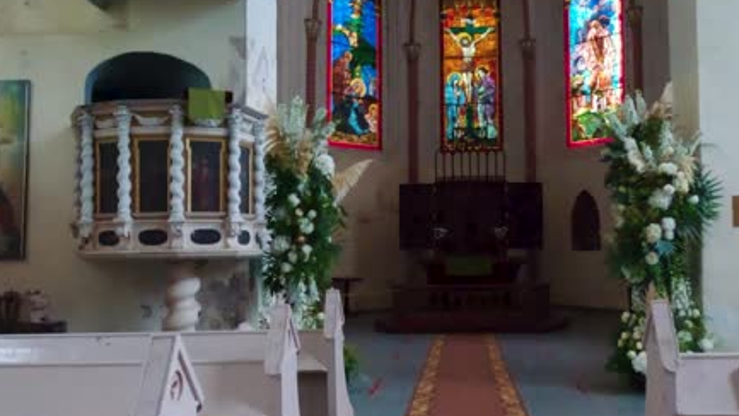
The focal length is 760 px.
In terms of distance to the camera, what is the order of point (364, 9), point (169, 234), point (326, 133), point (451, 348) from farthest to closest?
1. point (364, 9)
2. point (451, 348)
3. point (326, 133)
4. point (169, 234)

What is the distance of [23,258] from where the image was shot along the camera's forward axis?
24.1 ft

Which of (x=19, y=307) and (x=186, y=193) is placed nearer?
(x=186, y=193)

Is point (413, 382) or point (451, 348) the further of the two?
point (451, 348)

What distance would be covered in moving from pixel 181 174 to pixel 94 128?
0.80 m

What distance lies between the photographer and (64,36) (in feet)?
24.4

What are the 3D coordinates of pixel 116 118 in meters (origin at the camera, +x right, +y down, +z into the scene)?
(-1.89, -0.68, 5.88)

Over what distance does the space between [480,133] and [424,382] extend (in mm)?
8810

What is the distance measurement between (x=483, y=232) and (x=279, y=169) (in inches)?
279

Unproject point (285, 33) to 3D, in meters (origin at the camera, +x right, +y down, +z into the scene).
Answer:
(-1.39, -2.95, 12.94)

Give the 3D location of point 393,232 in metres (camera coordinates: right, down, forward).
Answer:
(0.48, 0.48, 14.64)

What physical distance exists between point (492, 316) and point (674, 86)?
209 inches

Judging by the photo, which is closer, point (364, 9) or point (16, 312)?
point (16, 312)

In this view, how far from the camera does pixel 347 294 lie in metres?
13.4

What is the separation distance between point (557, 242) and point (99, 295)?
9.61 m

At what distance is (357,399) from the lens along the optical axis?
656 cm

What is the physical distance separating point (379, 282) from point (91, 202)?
8.97 m

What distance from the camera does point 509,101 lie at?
50.1 ft

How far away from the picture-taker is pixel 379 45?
15395mm

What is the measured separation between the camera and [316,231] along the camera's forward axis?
22.4ft

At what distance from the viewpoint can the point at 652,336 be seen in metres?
2.56

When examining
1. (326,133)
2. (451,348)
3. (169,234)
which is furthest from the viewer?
(451,348)

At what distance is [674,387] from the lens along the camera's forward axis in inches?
93.2
